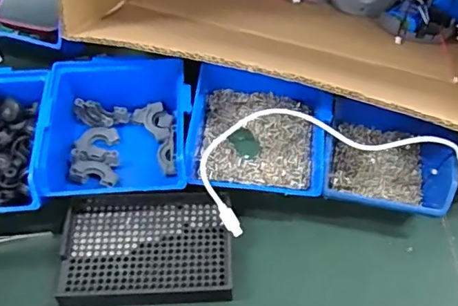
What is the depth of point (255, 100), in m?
0.446
